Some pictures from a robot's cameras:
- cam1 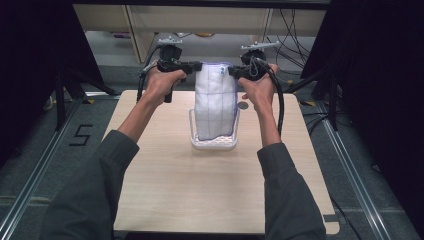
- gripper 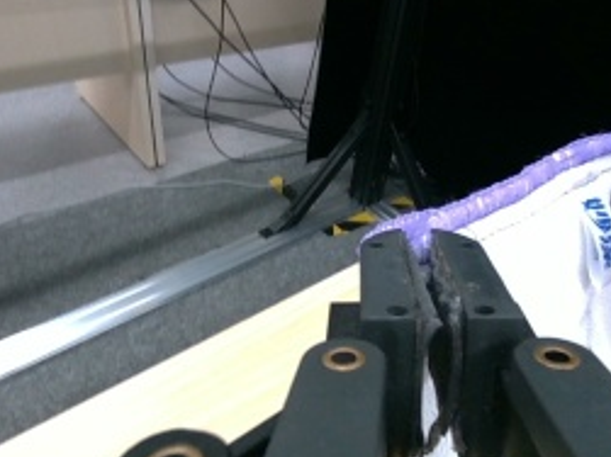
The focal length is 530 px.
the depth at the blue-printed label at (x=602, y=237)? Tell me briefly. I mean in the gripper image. Roughly 14 centimetres.
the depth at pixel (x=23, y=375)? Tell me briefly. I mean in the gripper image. I'd estimate 112 centimetres.
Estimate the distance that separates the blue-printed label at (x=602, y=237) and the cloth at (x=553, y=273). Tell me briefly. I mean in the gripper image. It's about 2 centimetres.
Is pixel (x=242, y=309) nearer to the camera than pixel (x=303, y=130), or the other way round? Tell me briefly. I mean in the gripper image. Pixel (x=242, y=309) is closer to the camera.
